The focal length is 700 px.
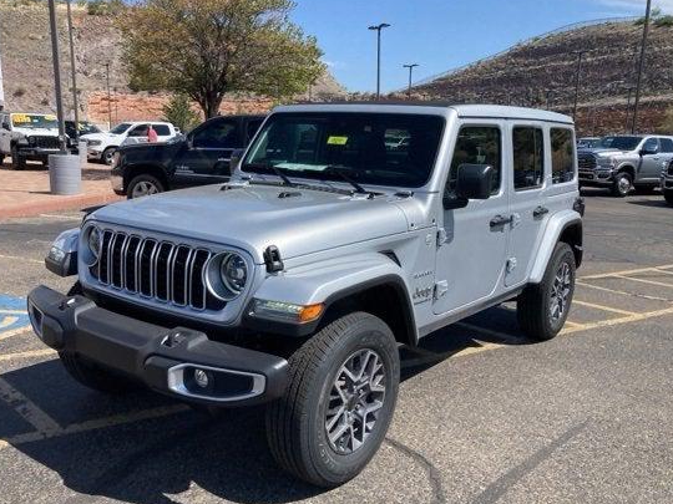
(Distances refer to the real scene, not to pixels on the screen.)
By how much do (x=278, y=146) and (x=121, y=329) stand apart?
2.02 m

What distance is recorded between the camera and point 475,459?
12.1 ft

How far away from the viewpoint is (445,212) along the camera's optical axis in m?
4.07

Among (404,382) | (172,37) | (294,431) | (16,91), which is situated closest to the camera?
(294,431)

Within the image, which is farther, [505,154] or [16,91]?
[16,91]

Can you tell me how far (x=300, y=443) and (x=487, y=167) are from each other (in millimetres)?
1868

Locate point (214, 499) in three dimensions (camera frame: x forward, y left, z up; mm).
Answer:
(3213, 568, -1159)

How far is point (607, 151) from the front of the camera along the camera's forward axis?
21.0 m

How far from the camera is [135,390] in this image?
175 inches

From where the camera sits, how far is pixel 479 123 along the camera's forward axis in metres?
4.49

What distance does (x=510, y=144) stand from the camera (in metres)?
4.88

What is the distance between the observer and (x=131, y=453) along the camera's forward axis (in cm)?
362

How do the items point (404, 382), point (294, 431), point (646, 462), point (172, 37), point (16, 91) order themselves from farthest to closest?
point (16, 91), point (172, 37), point (404, 382), point (646, 462), point (294, 431)

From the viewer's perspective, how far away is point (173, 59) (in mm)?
19349

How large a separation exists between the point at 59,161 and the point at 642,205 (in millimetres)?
14722

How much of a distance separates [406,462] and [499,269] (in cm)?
170

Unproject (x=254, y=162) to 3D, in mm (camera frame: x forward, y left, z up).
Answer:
(4780, 560, 615)

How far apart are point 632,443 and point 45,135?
73.4 ft

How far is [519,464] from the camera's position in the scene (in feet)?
12.0

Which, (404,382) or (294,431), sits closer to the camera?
(294,431)

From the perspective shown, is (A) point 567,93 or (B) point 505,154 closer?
(B) point 505,154

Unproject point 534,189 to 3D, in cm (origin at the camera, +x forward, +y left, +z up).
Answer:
(523, -148, 46)

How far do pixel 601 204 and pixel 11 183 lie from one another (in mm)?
15558
